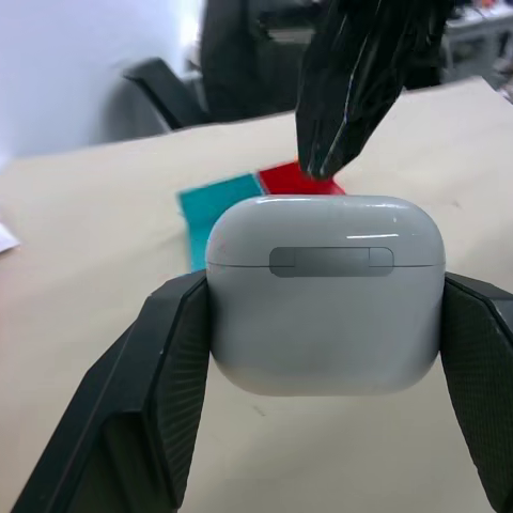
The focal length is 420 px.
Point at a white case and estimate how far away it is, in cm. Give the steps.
Position in the image: (326, 290)
Edges: (212, 296), (441, 296)
Apparent size = 441 - 212 = 229 px
Actual size ~ 5.0 cm
Distance = focal length * actual size / apparent size = 420 * 5.0 / 229 = 9.2 cm
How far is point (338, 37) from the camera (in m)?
0.12
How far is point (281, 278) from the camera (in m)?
0.09
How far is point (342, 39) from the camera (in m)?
0.12
